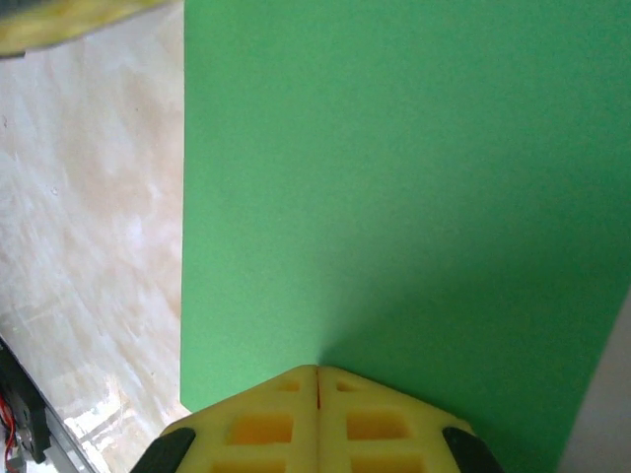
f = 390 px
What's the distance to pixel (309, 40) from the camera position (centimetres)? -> Approximately 7.2 centimetres
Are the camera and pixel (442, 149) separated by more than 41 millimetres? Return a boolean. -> True
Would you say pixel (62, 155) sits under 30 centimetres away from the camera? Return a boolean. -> True
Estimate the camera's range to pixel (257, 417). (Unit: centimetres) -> Approximately 7.1 centimetres
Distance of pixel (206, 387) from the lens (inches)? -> Approximately 5.0 inches
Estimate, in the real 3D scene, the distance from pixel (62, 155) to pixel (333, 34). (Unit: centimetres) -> Approximately 14.0 centimetres
